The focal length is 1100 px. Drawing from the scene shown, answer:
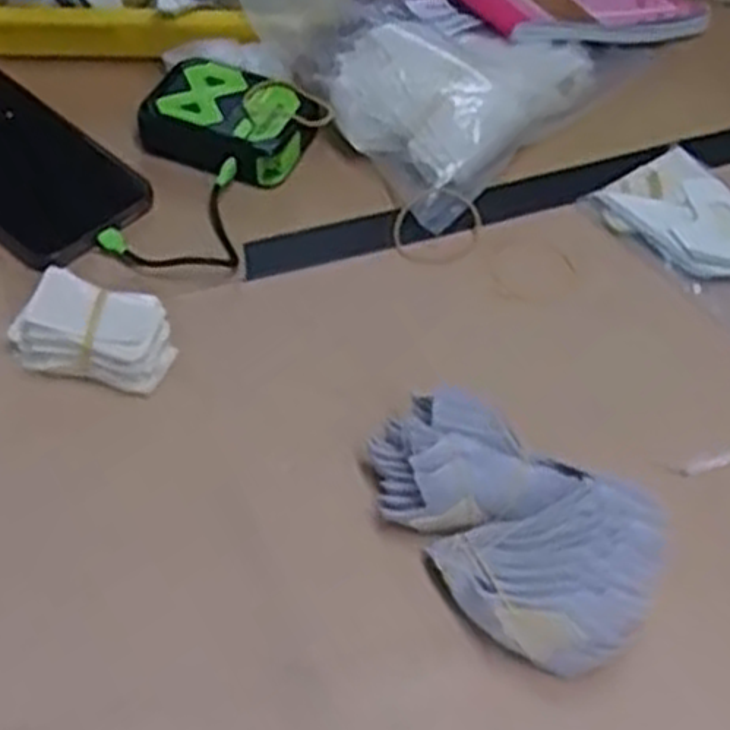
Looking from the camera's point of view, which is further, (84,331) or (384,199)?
(384,199)

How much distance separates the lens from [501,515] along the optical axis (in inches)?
18.17

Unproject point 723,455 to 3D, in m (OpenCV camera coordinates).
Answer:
(0.160, 0.040, 0.508)

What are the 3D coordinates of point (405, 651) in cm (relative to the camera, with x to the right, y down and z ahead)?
(1.6, 11.1, 44.3)

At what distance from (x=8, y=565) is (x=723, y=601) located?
29.5 centimetres

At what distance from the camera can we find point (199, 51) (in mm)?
632

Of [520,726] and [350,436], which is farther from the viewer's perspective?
[350,436]

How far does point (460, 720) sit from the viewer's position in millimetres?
428

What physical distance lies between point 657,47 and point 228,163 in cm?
28.4

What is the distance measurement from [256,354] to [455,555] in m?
0.142

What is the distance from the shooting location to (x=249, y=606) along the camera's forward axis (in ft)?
1.497

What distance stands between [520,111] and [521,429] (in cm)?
18.5

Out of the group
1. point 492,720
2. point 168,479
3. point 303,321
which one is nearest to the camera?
point 492,720

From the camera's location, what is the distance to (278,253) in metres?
0.574

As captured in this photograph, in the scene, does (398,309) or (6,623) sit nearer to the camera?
(6,623)

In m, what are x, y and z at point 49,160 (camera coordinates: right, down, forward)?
(-0.197, -0.127, 0.671)

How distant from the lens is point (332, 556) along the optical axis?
0.469 meters

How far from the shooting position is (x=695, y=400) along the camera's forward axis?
52.4 cm

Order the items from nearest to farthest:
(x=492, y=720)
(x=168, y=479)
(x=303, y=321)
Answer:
(x=492, y=720) < (x=168, y=479) < (x=303, y=321)

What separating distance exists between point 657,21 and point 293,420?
13.91 inches

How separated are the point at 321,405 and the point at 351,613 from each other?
0.104m

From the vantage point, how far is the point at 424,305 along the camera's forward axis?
0.557m

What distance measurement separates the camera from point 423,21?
61.1 centimetres
